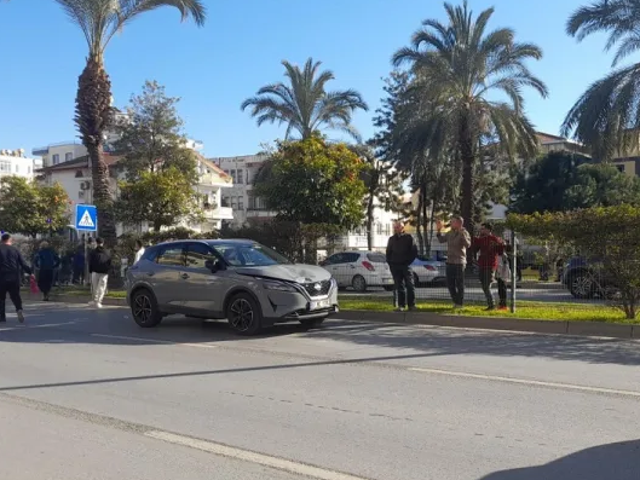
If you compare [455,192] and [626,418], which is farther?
[455,192]

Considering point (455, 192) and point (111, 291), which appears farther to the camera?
point (455, 192)

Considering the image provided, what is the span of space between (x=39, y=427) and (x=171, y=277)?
7.12 m

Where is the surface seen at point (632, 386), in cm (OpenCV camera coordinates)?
(328, 154, 769)

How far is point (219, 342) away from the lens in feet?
37.9

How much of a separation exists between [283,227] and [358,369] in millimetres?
11033

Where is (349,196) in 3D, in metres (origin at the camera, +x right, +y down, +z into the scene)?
(0.93, -1.40, 23.56)

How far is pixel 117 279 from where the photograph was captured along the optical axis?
77.1 feet

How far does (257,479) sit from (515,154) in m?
26.4

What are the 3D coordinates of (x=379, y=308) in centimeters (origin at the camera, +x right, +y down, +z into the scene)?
(123, 143, 1514)

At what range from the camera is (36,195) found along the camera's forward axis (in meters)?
50.5

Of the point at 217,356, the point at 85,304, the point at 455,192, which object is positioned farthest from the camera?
the point at 455,192

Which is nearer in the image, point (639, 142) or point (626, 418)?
point (626, 418)

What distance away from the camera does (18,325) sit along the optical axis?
46.8 feet

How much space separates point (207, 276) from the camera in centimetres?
1273

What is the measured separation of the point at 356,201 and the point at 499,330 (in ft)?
38.7

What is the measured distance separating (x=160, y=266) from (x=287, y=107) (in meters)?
25.6

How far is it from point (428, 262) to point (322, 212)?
3.72 metres

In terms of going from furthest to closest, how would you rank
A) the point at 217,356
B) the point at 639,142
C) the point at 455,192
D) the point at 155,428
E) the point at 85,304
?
the point at 455,192
the point at 639,142
the point at 85,304
the point at 217,356
the point at 155,428

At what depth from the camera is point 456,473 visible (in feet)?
16.1

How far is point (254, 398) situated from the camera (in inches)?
289

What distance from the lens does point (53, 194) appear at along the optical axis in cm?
5115

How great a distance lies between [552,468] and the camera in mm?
4950
